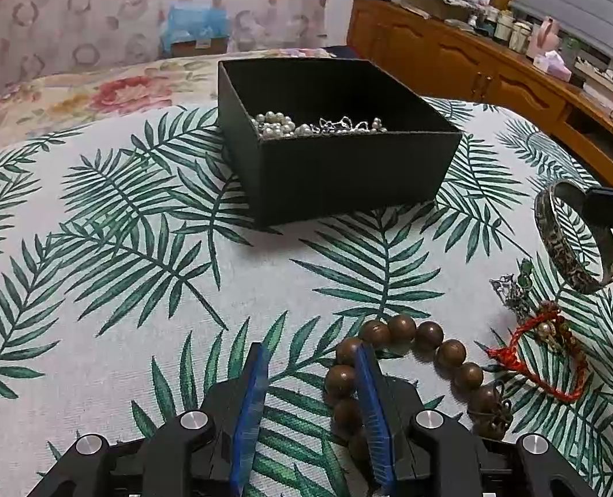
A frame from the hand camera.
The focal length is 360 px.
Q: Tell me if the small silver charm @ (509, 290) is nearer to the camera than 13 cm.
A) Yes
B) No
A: B)
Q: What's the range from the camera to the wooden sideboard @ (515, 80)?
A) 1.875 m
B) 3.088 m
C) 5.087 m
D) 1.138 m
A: D)
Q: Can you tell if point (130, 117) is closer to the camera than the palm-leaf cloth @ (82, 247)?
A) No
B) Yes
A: A)
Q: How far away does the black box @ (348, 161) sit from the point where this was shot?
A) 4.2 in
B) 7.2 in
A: B)
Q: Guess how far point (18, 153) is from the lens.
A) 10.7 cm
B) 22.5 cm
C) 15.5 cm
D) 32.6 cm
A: B)
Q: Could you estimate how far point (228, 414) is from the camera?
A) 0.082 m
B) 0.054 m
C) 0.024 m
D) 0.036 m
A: A)
